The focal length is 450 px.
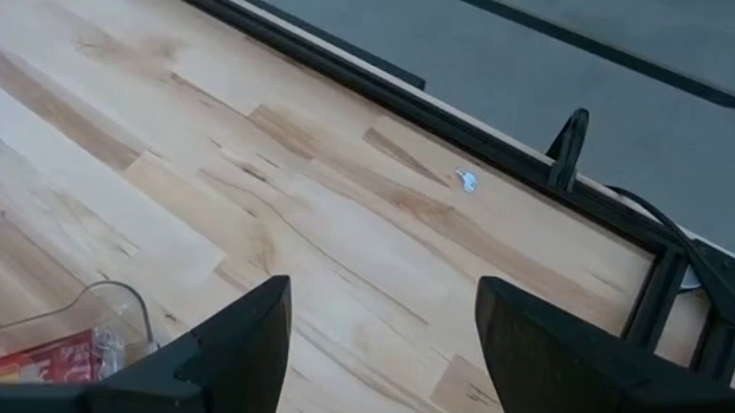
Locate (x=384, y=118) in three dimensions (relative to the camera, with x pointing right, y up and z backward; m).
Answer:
(0.018, 0.094, -0.492)

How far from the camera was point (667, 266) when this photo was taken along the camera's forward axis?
1.332ft

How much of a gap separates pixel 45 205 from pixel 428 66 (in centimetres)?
140.5

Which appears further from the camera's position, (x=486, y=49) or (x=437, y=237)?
(x=486, y=49)

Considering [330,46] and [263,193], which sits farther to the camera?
[330,46]

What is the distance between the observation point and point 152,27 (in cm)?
54.9

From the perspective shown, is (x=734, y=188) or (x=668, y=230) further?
(x=734, y=188)

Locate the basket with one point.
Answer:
(103, 324)

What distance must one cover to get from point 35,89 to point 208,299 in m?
0.334

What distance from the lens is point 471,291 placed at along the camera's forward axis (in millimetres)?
408

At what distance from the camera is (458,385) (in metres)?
0.372

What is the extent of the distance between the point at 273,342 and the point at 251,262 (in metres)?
0.338

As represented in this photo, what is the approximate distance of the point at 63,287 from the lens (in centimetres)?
38.7

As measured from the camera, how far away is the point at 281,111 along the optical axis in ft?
1.616

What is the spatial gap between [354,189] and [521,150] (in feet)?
0.560

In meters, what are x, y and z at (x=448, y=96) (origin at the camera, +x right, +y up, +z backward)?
(0.275, 0.372, -1.560)

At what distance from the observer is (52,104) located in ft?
1.592

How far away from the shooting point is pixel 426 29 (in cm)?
171.6
